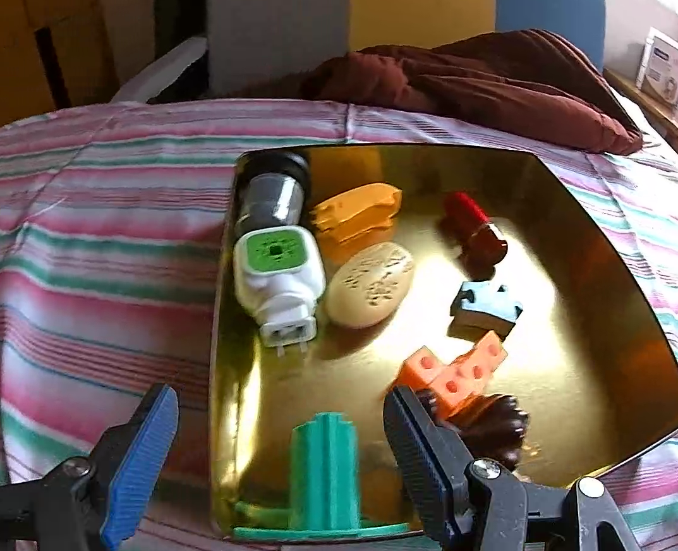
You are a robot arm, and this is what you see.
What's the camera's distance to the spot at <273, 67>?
approx. 35.7 in
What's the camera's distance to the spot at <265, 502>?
approx. 6.8 in
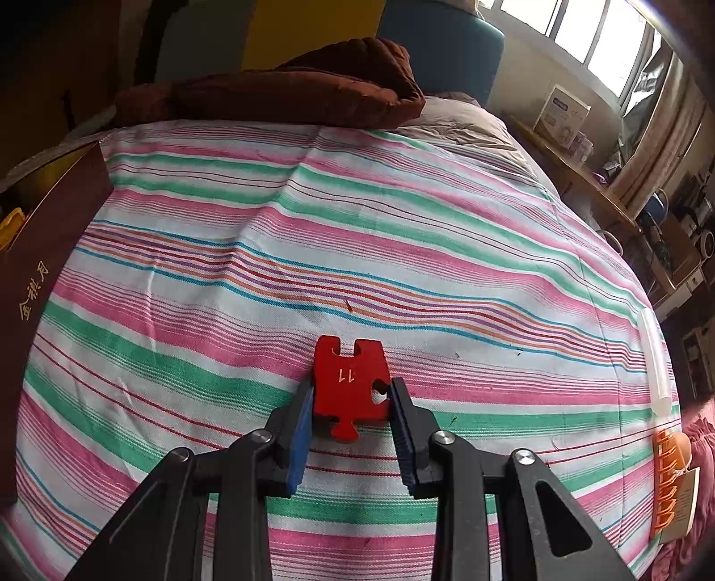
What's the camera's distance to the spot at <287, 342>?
approx. 5.2 in
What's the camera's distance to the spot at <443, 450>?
approx. 2.8 in
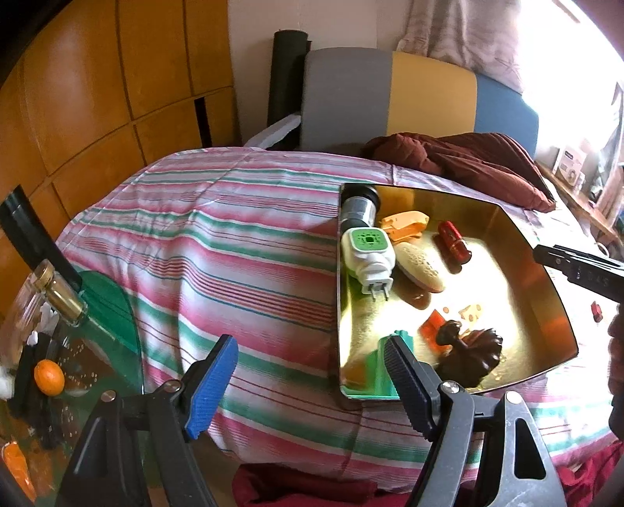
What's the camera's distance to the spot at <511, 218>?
approx. 14.5 in
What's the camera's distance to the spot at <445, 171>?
approx. 17.7 in
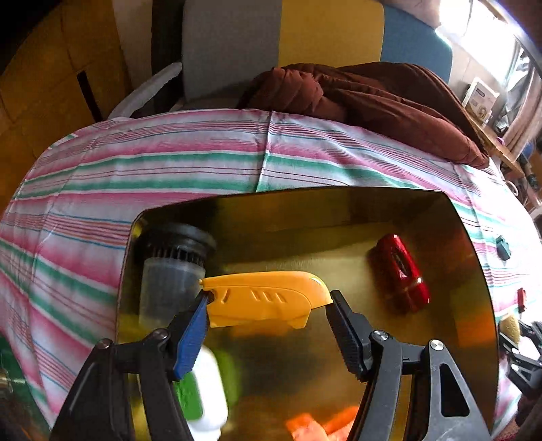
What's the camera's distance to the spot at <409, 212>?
approx. 6.7 in
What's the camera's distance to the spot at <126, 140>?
approx. 10.1 in
